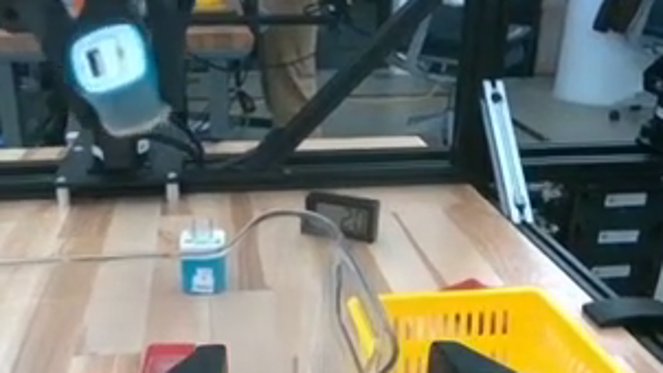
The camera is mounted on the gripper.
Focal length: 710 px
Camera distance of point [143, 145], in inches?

around 29.3 inches

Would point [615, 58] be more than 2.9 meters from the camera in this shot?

yes

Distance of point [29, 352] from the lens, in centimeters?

around 44.2 centimeters

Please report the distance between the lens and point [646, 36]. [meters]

around 3.923 meters

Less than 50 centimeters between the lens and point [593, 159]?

no

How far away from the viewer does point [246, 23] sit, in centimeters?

around 214.4 centimeters

